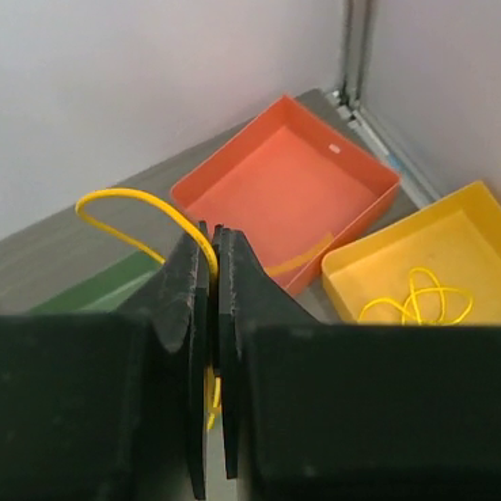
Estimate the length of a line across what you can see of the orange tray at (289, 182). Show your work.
True size ≈ 19.2 cm
Edge pixels: (227, 144), (351, 239)
Size in pixels = sqrt((351 - 227)^2 + (239 - 144)^2) = 156 px
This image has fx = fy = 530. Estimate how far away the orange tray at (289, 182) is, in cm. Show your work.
Depth = focal length * true size / size in pixels = 530 * 19.2 / 156 = 65.2 cm
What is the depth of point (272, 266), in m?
0.622
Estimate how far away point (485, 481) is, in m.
0.029
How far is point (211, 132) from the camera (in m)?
0.722
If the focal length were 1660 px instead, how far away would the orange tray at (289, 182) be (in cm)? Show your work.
Depth = focal length * true size / size in pixels = 1660 * 19.2 / 156 = 204.3 cm
